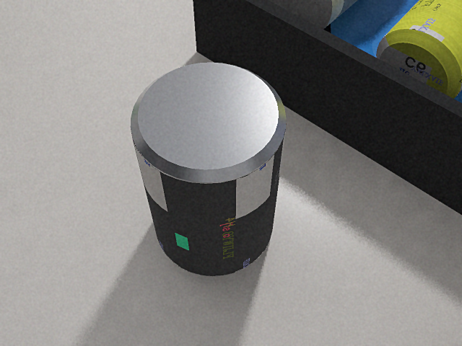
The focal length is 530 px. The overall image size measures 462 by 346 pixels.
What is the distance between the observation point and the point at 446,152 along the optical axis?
1.047ft

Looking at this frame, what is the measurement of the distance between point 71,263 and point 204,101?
143 mm

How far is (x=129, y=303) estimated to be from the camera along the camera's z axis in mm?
312

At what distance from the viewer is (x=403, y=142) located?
13.31 inches

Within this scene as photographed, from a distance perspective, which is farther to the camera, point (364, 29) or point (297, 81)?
point (364, 29)

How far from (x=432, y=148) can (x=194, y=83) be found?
0.513 ft

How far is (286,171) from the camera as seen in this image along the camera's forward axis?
365mm

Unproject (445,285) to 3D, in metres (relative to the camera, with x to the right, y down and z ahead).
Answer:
(0.128, 0.067, 0.318)

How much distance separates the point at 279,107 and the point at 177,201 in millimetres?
66

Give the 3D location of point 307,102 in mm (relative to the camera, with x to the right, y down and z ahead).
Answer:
(54, -50, 378)

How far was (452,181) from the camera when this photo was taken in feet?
1.087

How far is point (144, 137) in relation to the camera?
24.3 centimetres

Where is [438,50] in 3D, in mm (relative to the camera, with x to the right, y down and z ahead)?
(125, -74, 322)

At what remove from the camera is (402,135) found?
33.5 centimetres

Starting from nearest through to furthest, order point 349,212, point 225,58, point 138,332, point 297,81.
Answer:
1. point 138,332
2. point 349,212
3. point 297,81
4. point 225,58

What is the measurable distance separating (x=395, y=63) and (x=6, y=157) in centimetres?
27.1

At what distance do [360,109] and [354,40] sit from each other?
0.097 m

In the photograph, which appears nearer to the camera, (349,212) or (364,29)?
(349,212)

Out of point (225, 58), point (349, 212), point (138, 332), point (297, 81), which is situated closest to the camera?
point (138, 332)

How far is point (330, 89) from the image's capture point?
13.89 inches

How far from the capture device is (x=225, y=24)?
1.256 ft

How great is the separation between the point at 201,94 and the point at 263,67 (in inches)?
5.48
